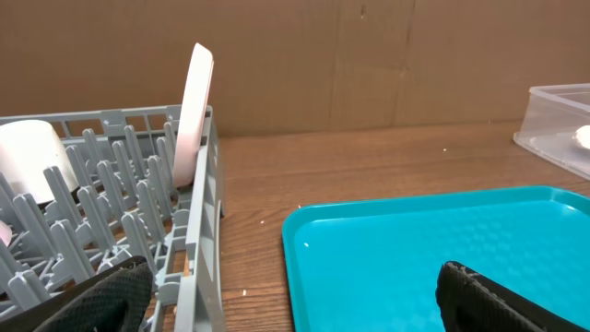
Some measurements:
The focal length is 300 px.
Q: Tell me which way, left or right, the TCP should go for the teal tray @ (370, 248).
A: right
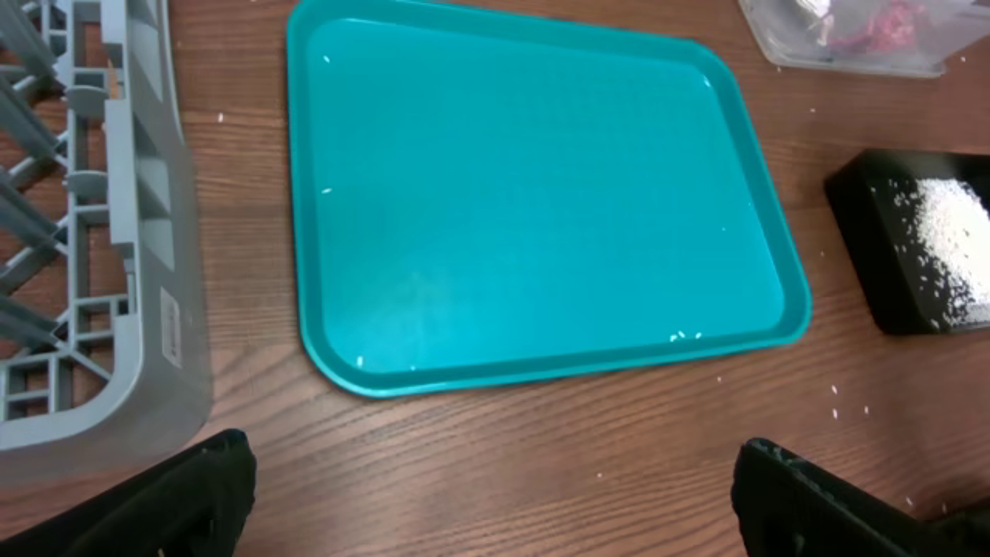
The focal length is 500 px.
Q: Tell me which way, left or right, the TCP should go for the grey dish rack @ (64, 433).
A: left
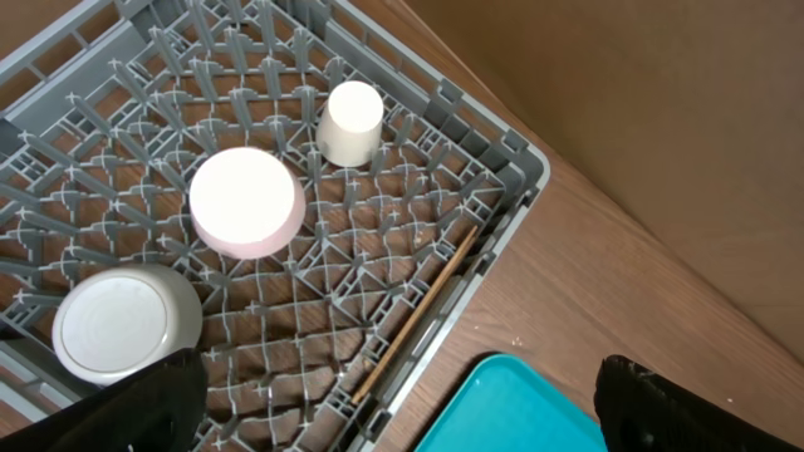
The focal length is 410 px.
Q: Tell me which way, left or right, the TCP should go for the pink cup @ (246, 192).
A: left
